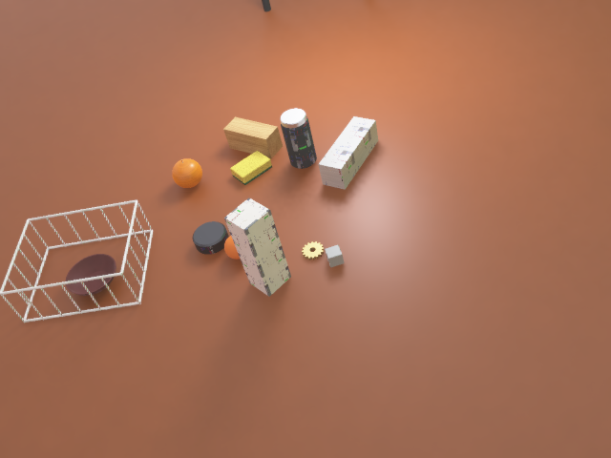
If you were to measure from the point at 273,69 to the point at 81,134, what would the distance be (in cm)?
65.2

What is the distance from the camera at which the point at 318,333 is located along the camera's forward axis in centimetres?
131.4

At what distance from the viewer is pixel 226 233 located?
1.54m

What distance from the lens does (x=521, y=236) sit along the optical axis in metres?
1.39

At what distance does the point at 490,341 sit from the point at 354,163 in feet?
1.96

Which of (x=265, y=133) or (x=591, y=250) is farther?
(x=265, y=133)

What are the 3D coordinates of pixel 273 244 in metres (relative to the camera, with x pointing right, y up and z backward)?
(-0.068, -0.033, -1.340)

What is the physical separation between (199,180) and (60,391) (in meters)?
0.64

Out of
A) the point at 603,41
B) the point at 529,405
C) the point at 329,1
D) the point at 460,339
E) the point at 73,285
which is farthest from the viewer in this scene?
the point at 329,1

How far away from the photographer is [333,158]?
158.9 cm

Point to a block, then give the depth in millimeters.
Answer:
[253,136], 1722 millimeters

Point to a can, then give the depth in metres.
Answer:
(210, 238), 1.523 metres

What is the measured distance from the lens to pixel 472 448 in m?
1.09

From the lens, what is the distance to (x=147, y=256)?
1.56 m

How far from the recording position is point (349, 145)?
1.61m

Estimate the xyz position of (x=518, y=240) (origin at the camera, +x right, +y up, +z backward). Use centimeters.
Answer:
(46.8, -2.6, -138.5)

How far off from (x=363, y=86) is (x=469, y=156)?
46.0 centimetres

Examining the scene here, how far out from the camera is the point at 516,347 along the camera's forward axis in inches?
47.46

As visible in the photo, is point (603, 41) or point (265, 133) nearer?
point (265, 133)
